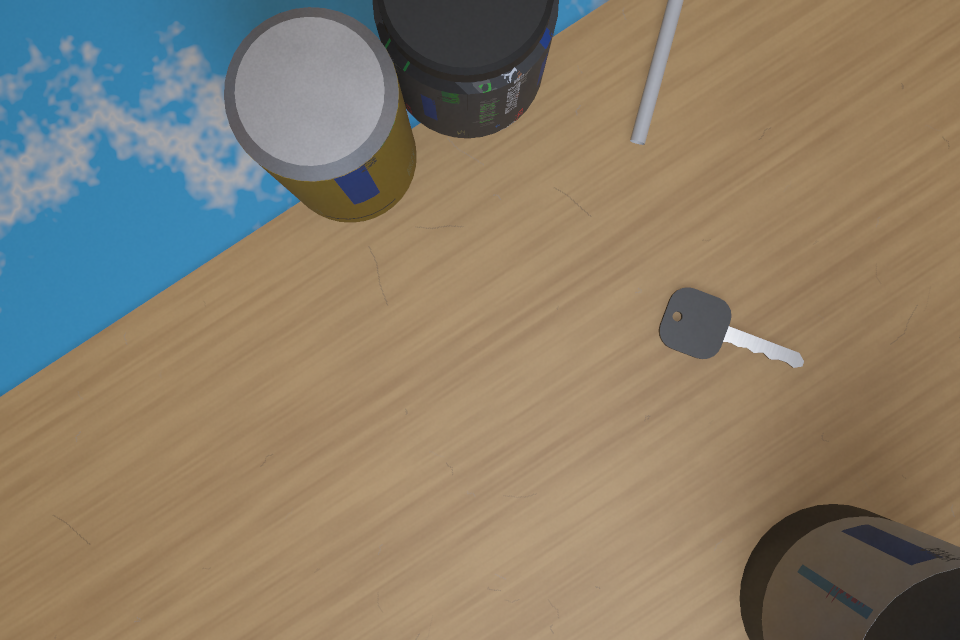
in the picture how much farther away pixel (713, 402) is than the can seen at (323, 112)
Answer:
About 0.133 meters
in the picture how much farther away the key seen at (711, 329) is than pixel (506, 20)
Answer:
About 0.109 meters
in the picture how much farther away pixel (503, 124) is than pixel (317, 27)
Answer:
About 0.117 meters
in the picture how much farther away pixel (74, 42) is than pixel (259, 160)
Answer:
About 0.134 meters
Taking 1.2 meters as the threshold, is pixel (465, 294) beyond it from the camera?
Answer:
Nope
